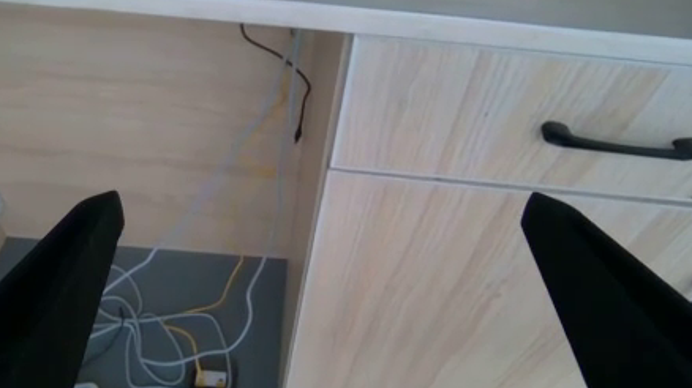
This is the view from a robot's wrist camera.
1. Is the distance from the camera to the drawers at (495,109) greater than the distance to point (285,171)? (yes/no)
no
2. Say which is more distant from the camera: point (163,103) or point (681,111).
point (163,103)
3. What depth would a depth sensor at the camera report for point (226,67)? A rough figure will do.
0.91 meters
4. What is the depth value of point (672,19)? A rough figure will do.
0.40 meters
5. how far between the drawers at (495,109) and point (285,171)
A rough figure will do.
0.70 meters
